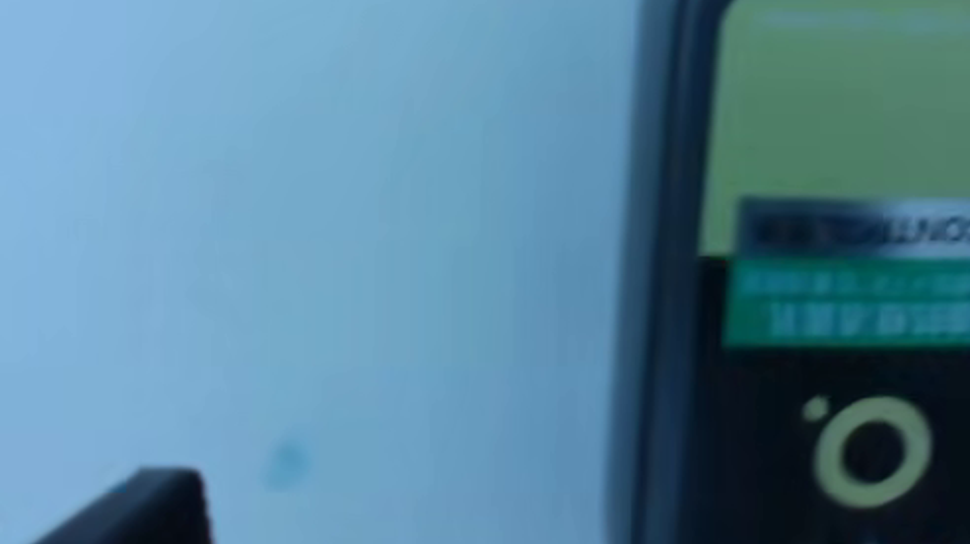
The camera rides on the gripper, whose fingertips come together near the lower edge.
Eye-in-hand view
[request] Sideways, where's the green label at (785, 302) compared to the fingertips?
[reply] right: 2.1 centimeters
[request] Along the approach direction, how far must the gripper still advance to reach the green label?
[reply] 7.1 centimeters
